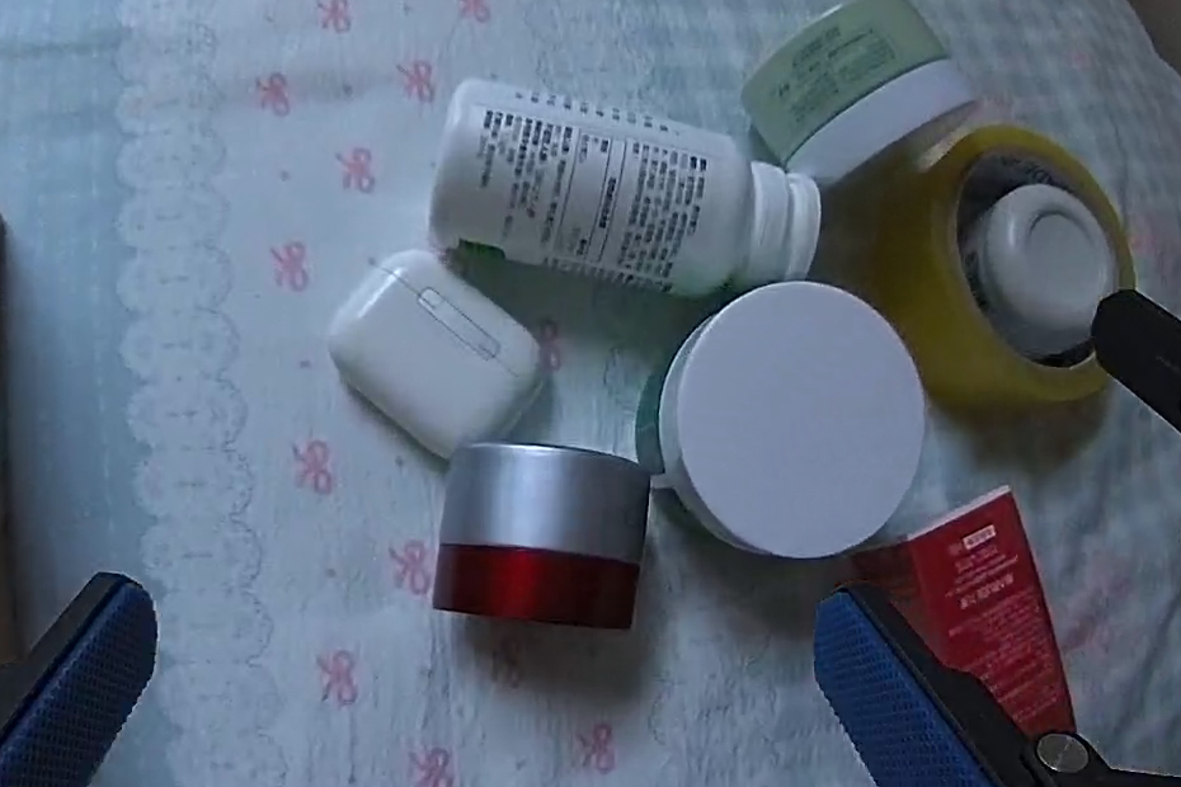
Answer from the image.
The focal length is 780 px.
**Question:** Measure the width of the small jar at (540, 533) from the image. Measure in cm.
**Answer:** Best guess: 4.9 centimetres.

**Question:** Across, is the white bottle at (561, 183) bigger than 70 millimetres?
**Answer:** No

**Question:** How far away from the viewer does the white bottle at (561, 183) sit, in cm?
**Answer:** I'd estimate 19.4 centimetres.

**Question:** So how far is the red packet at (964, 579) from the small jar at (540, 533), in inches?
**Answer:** approx 4.8 inches

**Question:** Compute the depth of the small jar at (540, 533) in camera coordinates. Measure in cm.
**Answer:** 17.6 centimetres.

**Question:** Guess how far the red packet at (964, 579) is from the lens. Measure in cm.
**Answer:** It's about 18.3 centimetres away.

